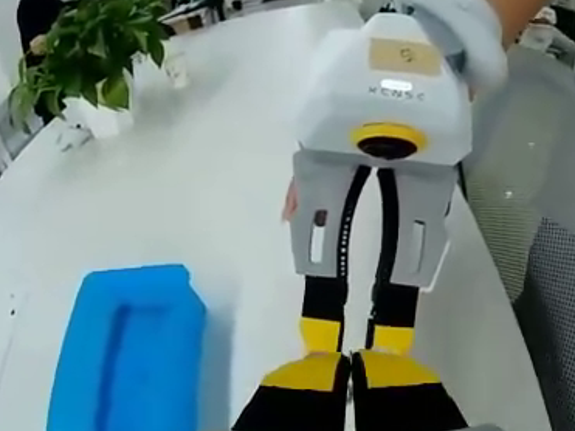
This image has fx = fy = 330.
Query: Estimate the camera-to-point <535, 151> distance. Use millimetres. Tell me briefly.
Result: Its depth is about 251 mm.
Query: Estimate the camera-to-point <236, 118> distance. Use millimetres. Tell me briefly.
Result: Its depth is about 546 mm.
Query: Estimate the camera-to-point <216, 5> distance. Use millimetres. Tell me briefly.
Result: Its depth is about 1538 mm.
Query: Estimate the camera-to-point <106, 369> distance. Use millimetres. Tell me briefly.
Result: Its depth is about 249 mm.
